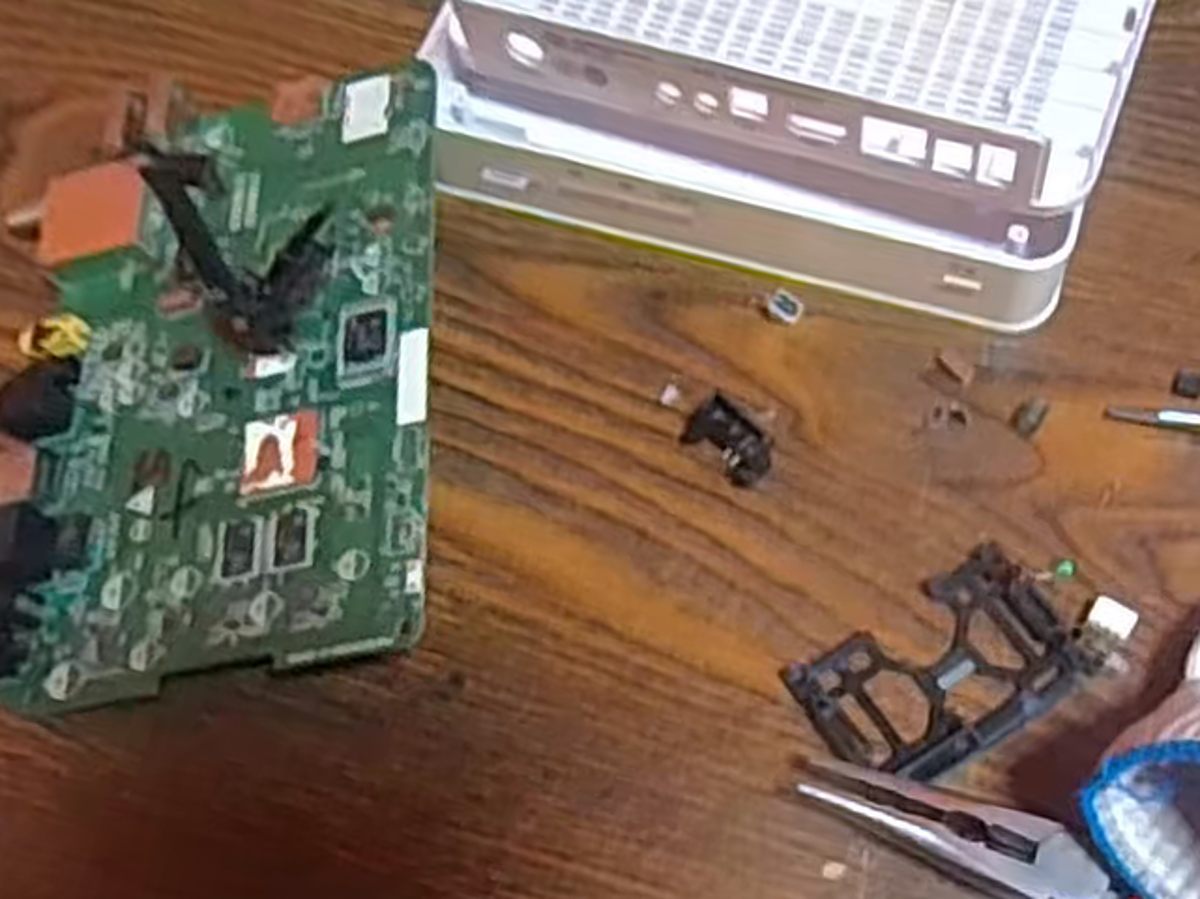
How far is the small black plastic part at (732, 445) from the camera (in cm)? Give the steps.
Endpoints: (690, 410), (769, 474)
True size ~ 2.5 cm
Size in the image = sqrt((769 - 690)**2 + (474 - 410)**2) = 102 px
Focal length ~ 1300 px
Depth = focal length * true size / size in the image = 1300 * 2.5 / 102 = 31.9 cm
